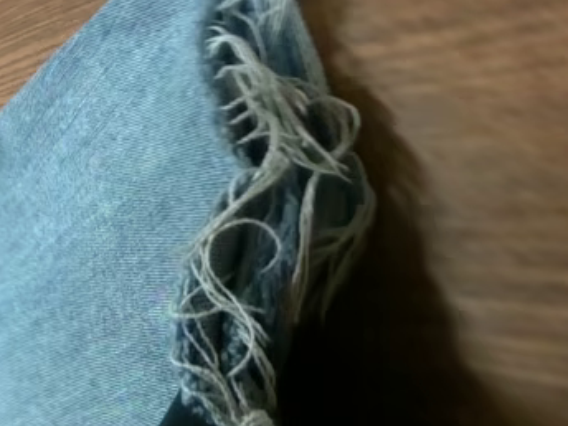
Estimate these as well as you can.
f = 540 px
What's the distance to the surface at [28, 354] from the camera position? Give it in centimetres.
15.1 cm.
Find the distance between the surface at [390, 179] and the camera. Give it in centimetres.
9.7 cm.
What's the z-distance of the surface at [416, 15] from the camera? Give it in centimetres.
9.6 cm.
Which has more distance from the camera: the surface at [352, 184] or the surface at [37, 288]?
The surface at [37, 288].
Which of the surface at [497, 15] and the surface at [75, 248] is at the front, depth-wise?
The surface at [497, 15].
